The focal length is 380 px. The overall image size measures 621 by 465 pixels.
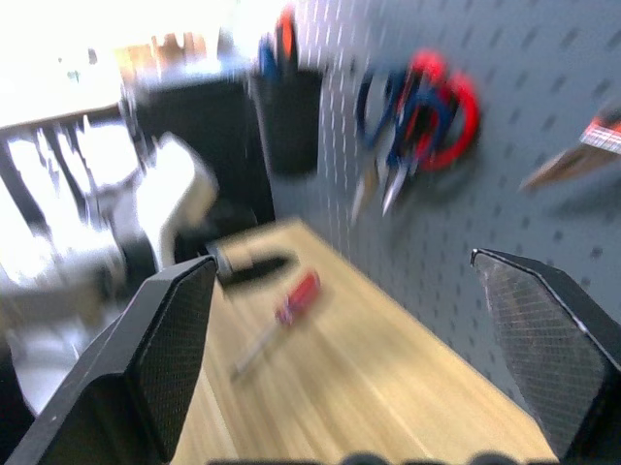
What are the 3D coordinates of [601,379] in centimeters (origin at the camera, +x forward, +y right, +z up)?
(6.2, 4.8, -2.4)

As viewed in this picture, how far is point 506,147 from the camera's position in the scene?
0.885 ft

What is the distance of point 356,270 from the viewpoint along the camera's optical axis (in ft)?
1.583

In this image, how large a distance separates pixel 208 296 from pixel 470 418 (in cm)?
30.5

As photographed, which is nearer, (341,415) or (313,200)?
(341,415)

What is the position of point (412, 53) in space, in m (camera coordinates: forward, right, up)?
(0.312, 0.086, 0.148)

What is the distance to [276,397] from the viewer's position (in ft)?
1.171

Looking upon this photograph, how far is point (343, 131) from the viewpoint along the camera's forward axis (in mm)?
443

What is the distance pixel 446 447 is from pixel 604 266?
17.8cm

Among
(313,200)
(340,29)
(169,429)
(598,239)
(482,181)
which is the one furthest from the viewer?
(313,200)

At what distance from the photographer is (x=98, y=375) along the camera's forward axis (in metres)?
0.060

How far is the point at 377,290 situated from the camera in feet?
1.470

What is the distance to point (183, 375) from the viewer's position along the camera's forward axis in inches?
3.10

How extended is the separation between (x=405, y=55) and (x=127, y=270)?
0.278 meters

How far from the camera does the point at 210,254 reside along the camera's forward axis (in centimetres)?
28.6

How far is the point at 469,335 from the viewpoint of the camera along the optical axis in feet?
1.241

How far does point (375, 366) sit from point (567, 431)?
1.042 ft

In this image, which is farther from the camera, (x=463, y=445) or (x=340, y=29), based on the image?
(x=340, y=29)

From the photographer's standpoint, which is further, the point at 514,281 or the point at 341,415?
the point at 341,415

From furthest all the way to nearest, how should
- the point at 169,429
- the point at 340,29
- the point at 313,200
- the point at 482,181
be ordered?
1. the point at 313,200
2. the point at 340,29
3. the point at 482,181
4. the point at 169,429

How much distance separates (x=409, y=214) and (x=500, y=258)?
0.299 m

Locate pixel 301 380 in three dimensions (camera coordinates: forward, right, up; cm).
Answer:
(37.1, -0.6, -14.4)

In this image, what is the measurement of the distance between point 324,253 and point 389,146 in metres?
0.197
